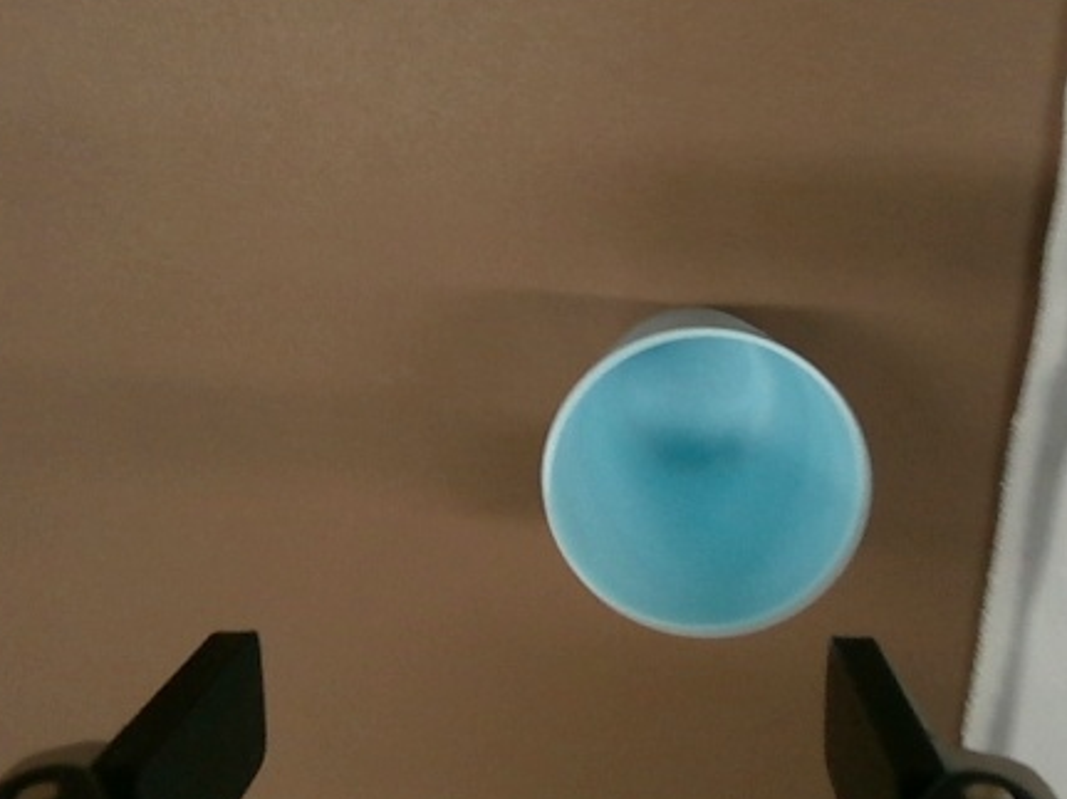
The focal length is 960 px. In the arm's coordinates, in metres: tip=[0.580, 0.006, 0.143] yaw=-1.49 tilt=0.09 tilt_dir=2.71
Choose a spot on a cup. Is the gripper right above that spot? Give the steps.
Cup: pixel (704, 461)
Where the gripper would land: (576, 531)
Error right in the picture ≈ 0.036 m
Error up in the picture ≈ -0.006 m, after correcting for the viewing angle (in raw pixels, the point is above the landing spot)
Picture right, in the arm's axes = (cos(yaw), sin(yaw)) = (cos(-1.49), sin(-1.49)) = (0.081, -0.997)
Picture up, in the arm's axes = (-sin(yaw), cos(yaw)) = (0.997, 0.081)
Move = error right × picture right + error up × picture up = 0.036 × (0.081, -0.997) + (-0.006) × (0.997, 0.081) = (-0.003, -0.036) m
New position = tip + move = (0.580, 0.006) + (-0.003, -0.036) = (0.577, -0.030) m
Distance to move = √((-0.003)² + (-0.036)²) = 0.036 m
Lined up (within 0.02 m)? 0.036 ≥ 0.02, so no
